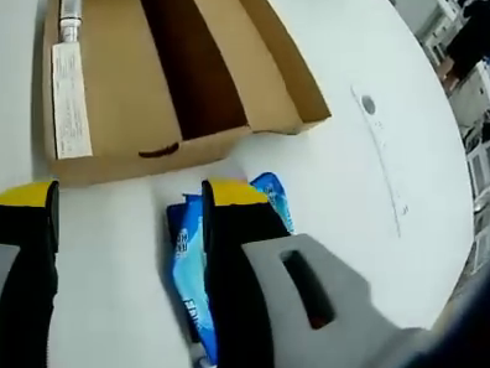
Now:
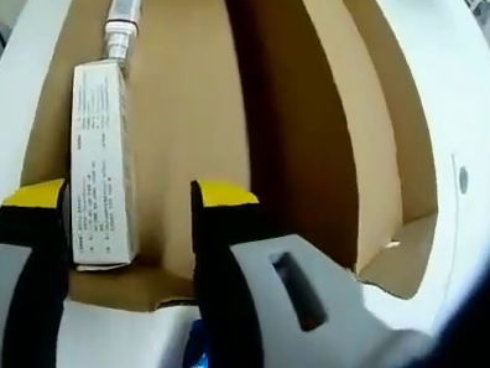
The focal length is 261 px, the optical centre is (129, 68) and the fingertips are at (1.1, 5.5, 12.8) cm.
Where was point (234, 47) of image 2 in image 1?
[150, 30]
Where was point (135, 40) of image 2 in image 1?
[81, 30]
